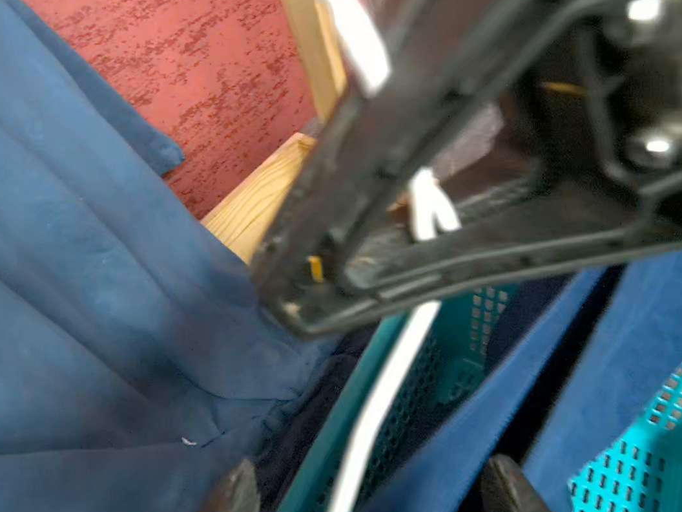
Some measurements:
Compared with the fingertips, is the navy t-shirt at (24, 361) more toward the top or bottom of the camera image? top
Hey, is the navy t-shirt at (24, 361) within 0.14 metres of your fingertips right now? no
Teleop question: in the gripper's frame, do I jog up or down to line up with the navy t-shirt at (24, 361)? down
